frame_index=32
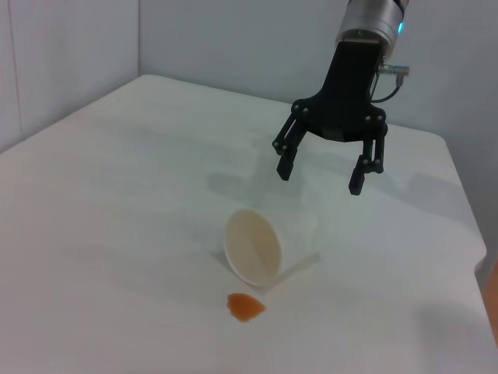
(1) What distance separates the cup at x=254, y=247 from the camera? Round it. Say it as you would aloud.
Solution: Forty-seven centimetres
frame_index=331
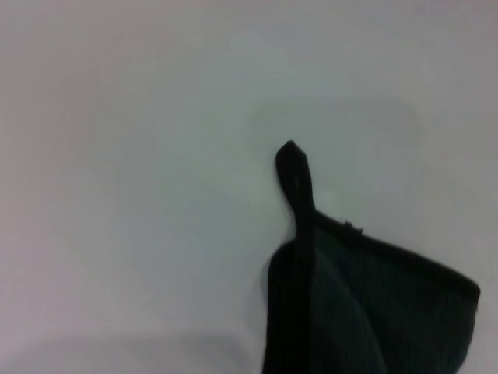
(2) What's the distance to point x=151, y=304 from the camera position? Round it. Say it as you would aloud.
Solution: Twenty-one centimetres
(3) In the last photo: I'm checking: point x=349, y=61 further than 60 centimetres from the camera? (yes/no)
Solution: No
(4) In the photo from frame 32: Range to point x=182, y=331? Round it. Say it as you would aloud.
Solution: Thirty-eight centimetres
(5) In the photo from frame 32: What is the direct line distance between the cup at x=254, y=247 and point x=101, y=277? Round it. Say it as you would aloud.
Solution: Fifteen centimetres
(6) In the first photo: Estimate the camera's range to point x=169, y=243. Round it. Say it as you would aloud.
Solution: Forty-eight centimetres
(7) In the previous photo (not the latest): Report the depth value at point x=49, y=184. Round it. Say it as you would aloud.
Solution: Fifty-four centimetres
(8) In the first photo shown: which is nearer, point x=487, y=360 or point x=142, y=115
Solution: Point x=487, y=360
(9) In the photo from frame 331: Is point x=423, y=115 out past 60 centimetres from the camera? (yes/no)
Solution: No
